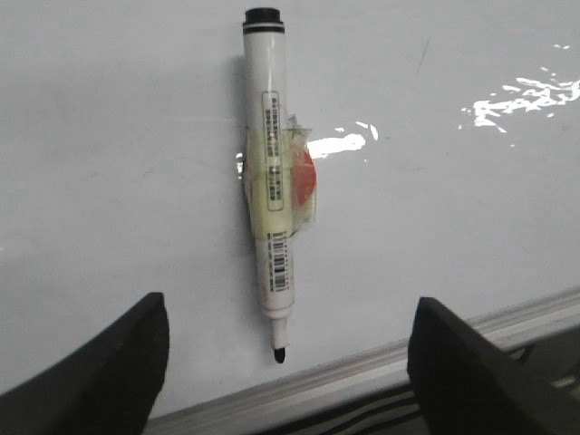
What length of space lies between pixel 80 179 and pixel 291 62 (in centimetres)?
9.8

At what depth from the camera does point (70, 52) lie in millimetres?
170

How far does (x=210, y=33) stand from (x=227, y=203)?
6.9 centimetres

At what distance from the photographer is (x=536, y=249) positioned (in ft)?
0.743

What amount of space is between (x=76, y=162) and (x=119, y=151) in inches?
0.65

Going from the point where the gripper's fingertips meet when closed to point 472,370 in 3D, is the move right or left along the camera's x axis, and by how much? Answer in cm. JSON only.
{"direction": "right", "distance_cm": 3.3}

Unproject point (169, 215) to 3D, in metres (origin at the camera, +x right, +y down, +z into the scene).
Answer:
(-0.051, 0.007, 0.187)

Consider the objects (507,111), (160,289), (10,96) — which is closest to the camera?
(10,96)

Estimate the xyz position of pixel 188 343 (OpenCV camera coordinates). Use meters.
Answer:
(-0.045, 0.063, 0.197)

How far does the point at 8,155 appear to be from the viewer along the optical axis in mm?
171

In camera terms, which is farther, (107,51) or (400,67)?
(400,67)

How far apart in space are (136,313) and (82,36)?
0.396ft

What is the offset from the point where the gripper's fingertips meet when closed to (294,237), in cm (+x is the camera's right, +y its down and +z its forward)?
(0.2, -1.6, 8.3)

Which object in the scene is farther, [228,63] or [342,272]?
[342,272]

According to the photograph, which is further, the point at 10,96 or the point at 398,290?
the point at 398,290

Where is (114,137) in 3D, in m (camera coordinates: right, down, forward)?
(-0.070, -0.024, 0.178)

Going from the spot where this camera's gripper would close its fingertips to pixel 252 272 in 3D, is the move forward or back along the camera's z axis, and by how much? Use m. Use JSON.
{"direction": "forward", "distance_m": 0.082}

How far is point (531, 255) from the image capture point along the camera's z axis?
0.226 m

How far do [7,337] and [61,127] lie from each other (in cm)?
8.8

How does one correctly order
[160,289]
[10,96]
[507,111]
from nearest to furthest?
[10,96], [160,289], [507,111]

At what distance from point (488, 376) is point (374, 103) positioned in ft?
0.458

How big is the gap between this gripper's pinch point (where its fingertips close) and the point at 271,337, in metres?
0.077

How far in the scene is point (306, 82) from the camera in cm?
19.0

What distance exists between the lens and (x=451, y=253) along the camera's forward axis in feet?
0.712

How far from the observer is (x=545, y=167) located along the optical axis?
0.221m

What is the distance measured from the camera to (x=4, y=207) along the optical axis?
0.174 metres

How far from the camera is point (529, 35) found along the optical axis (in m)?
0.207
